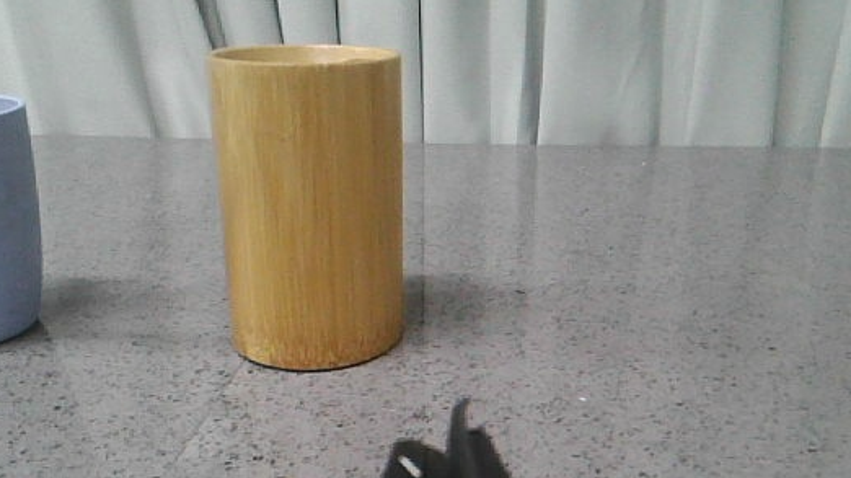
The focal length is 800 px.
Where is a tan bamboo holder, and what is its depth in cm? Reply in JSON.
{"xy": [305, 116], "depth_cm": 31.0}
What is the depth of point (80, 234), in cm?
52.8
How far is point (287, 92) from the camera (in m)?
0.306
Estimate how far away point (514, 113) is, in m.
0.755
